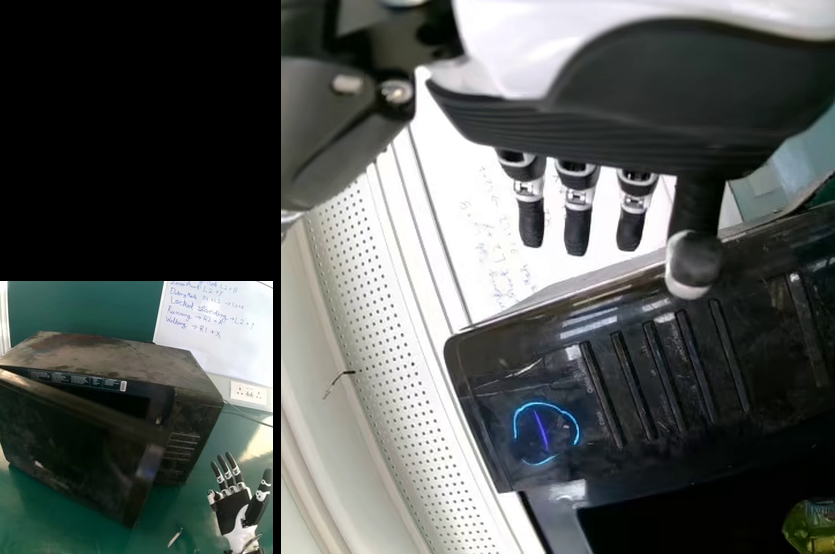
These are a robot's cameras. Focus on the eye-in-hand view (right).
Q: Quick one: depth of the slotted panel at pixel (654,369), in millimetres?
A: approximately 216 millimetres
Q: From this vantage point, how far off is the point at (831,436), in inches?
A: approximately 7.9 inches
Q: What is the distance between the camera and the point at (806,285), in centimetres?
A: approximately 19.5 centimetres
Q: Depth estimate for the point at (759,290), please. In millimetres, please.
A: approximately 201 millimetres
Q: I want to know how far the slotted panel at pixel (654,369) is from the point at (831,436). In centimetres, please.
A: approximately 11.2 centimetres
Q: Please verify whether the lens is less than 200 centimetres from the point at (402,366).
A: yes
